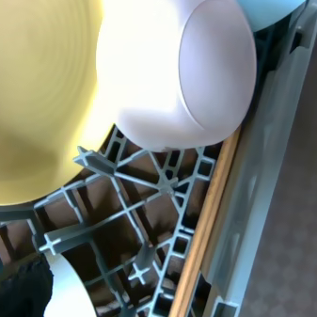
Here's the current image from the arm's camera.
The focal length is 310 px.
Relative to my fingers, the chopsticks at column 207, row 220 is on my right.
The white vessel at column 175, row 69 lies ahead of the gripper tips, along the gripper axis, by 9.7 cm.
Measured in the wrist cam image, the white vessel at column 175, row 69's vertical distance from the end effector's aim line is 4.6 cm up.
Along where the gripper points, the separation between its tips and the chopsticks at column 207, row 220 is 13.1 cm.
